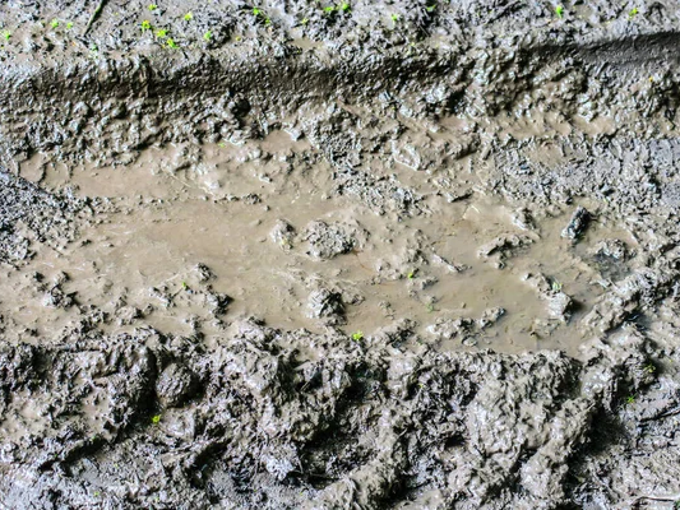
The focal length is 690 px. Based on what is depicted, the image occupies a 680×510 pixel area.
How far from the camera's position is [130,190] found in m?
5.08

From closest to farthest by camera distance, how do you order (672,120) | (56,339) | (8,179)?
(56,339)
(8,179)
(672,120)

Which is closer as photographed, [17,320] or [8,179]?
[17,320]

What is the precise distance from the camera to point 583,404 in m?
3.98

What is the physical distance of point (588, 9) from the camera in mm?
5807

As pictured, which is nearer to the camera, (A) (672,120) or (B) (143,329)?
(B) (143,329)

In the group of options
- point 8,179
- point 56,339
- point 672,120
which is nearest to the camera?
point 56,339

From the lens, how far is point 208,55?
522 centimetres

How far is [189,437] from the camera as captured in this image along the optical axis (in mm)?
3743

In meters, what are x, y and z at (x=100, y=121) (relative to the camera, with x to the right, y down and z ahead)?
(-1.82, -1.01, 5.21)

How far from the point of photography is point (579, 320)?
4.62 metres

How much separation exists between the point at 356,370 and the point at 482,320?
1015mm

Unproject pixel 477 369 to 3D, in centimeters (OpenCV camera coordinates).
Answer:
(82, 68, 410)

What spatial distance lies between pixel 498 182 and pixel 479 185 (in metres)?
0.16

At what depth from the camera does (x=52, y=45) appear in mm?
5072

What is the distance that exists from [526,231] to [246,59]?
2482 mm

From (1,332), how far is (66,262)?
0.74m

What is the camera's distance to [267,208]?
507 cm

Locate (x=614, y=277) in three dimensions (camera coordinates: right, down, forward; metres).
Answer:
(1.93, 0.16, 4.88)

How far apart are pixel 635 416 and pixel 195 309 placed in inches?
109

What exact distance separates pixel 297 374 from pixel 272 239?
125 cm

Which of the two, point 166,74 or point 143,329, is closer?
point 143,329

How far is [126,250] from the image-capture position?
468 centimetres
